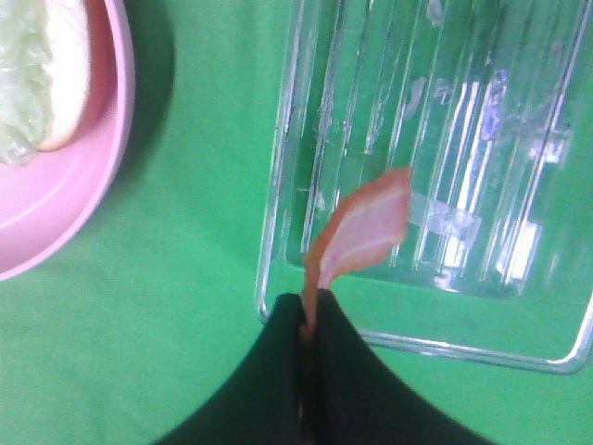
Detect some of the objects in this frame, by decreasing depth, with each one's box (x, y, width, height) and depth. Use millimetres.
pink bowl: [0, 0, 135, 281], 221 mm
clear plastic tray: [257, 0, 336, 374], 205 mm

